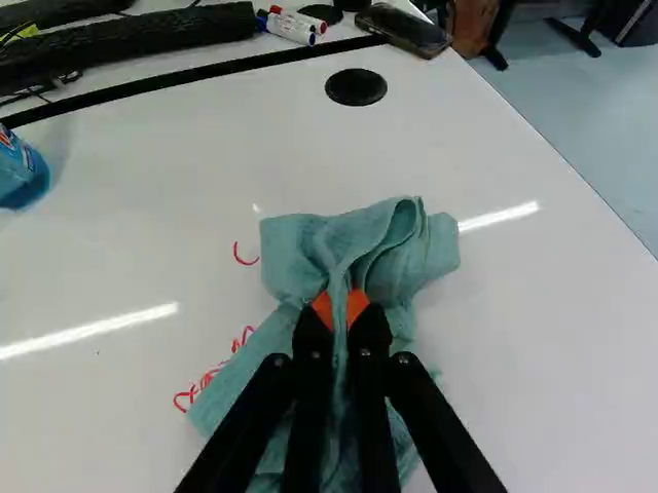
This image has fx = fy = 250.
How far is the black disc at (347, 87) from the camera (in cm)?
36.3
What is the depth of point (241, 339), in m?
0.205
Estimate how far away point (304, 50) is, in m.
0.401
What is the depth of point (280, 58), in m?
0.398
